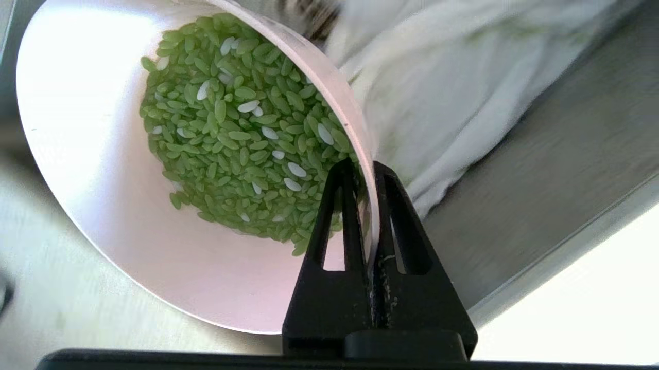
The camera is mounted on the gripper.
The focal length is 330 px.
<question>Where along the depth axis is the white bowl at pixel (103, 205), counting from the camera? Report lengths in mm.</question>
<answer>165 mm.</answer>
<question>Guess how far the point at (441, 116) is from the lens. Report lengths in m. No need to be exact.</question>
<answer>0.39 m.</answer>
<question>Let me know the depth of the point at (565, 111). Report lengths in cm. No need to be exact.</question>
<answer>32 cm.</answer>
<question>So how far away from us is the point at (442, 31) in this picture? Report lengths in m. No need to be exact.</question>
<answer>0.37 m.</answer>
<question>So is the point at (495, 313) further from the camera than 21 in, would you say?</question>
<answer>No.</answer>
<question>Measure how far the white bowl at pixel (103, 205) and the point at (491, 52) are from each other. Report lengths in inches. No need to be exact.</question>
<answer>15 in.</answer>
